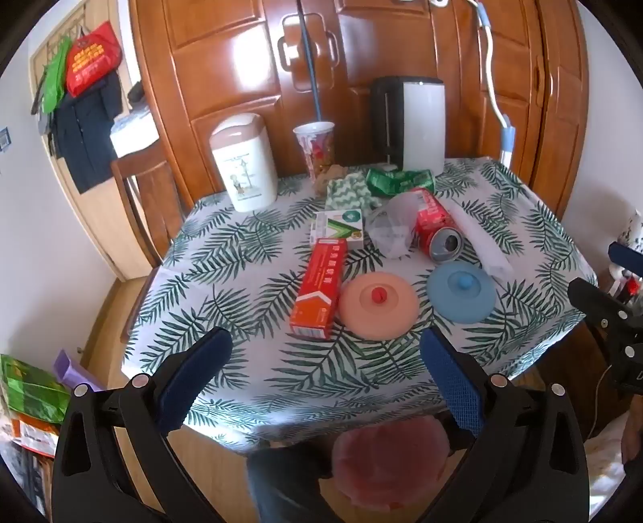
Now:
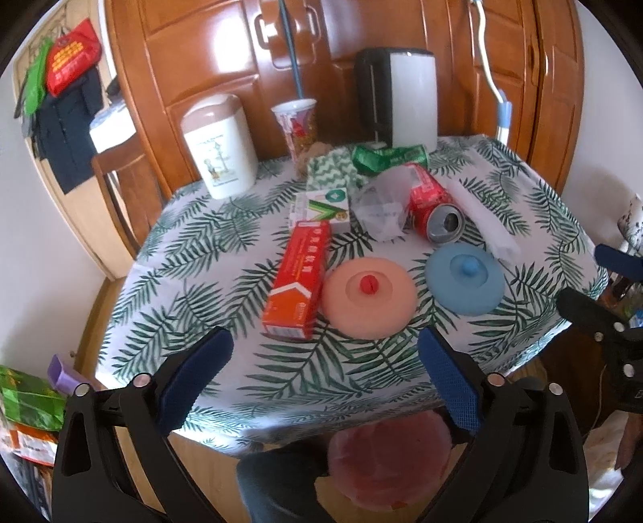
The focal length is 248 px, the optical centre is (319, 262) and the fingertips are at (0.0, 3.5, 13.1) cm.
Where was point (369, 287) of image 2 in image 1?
[379, 297]
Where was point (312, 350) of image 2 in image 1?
[330, 348]
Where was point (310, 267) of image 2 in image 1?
[330, 278]
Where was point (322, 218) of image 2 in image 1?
[340, 236]
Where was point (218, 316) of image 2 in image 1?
[247, 318]
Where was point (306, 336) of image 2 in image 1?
[326, 336]
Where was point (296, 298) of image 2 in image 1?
[319, 304]
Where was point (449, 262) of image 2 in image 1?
[447, 277]
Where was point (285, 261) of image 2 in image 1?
[308, 273]
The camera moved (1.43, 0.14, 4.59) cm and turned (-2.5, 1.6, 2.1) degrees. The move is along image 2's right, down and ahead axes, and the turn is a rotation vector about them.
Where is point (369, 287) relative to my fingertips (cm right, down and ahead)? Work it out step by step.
Same point in image 1: (379, 297)
Lens distortion: small
Without the rotation = (379, 297) rotated by (2.5, -1.6, -2.1) degrees = (372, 284)
Disparity in x = 372 - 369 = 3 px, too small to triangulate
Depth by eye: about 23.1 cm
Right of the camera = (x - centre x) * depth / focal length = (369 - 319) * 23.1 / 248 = 4.7 cm
Down from the camera = (y - centre y) * depth / focal length = (287 - 262) * 23.1 / 248 = 2.3 cm
Offset = (right, down, depth) - fingertips = (4.7, 2.3, 23.1) - (0.0, 3.5, 13.1) = (4.7, -1.2, 10.0) cm
Between the fingers? no
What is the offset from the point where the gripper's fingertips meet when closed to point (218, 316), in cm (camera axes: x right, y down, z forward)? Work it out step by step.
Same point in image 1: (247, 318)
Lens distortion: too large to triangulate
Depth by eye: about 25.7 cm
Right of the camera: about -11.2 cm
Down from the camera: about 6.1 cm
Offset = (right, down, depth) - fingertips = (-11.2, 6.1, 25.7) - (0.0, 3.5, 13.1) = (-11.2, 2.6, 12.6) cm
Between the fingers? no
